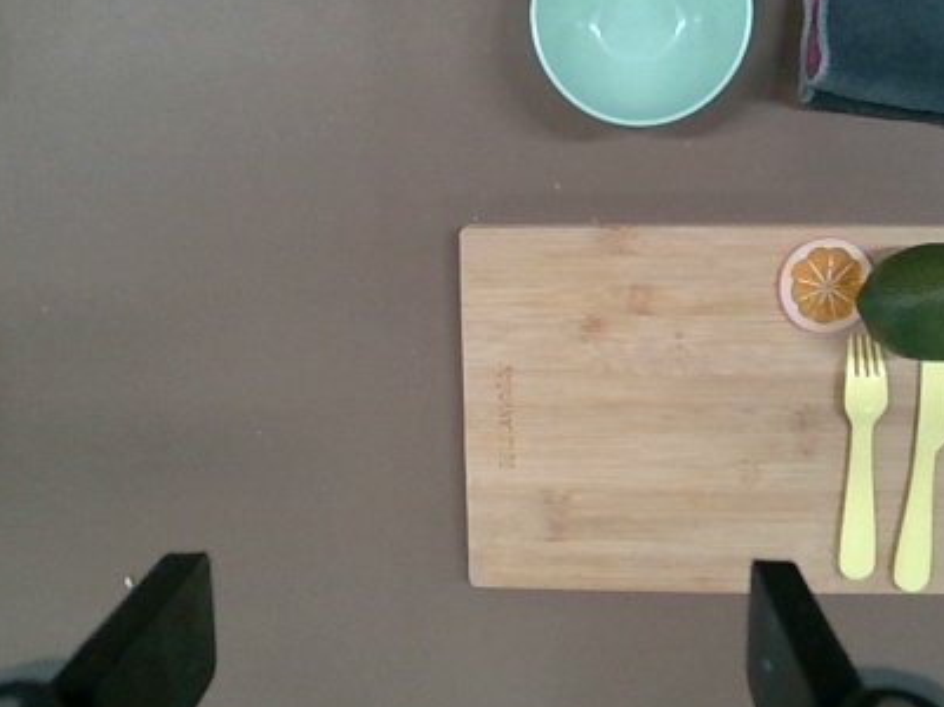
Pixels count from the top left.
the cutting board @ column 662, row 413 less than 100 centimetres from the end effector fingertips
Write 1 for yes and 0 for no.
1
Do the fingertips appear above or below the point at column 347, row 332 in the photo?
below
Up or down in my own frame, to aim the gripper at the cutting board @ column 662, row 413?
down
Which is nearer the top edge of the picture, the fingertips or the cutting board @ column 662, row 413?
the cutting board @ column 662, row 413
